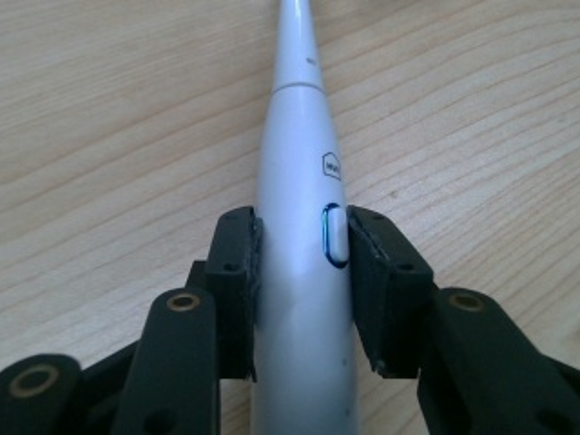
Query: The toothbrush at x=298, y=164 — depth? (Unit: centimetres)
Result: 9.3 centimeters
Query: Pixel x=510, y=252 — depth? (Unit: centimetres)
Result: 13.2 centimeters
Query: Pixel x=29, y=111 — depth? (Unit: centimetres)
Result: 14.0 centimeters
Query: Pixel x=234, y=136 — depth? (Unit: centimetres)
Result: 14.1 centimeters
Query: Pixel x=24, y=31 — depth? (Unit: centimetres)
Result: 15.2 centimeters
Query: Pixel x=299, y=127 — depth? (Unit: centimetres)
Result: 9.6 centimeters
